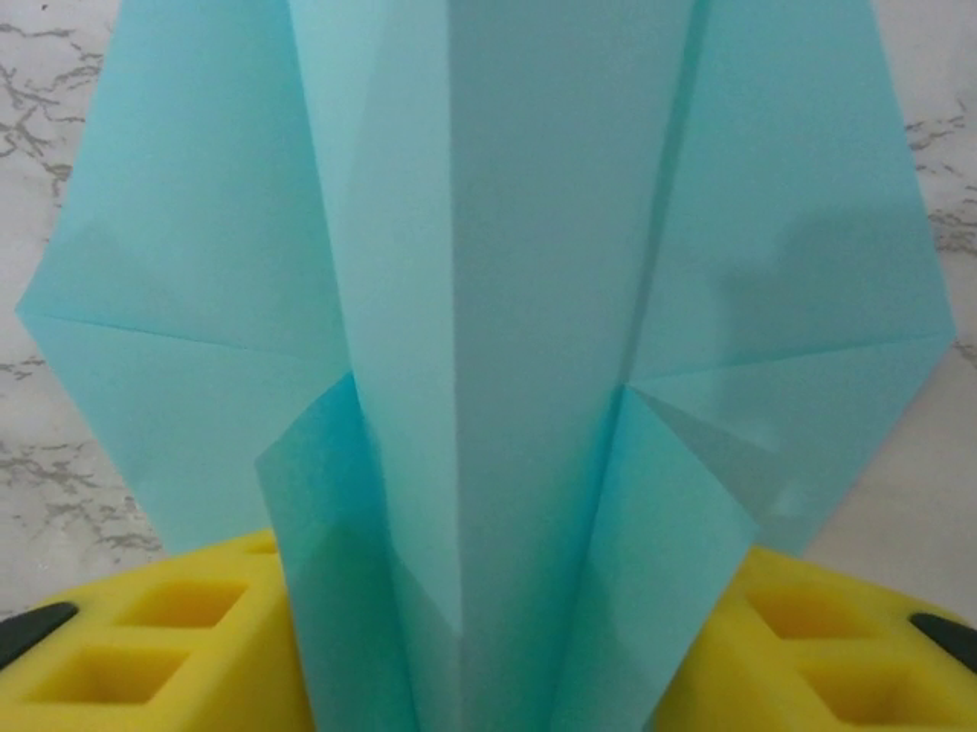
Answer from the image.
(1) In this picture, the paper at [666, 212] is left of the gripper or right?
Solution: Right
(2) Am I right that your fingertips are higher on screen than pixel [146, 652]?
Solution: Yes
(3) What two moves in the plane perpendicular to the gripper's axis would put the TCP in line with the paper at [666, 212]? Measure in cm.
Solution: 2.8 centimeters right / 4.6 centimeters up
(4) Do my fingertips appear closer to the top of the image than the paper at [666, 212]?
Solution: No
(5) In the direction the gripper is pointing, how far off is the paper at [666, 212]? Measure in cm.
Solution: Roughly 2.9 centimeters
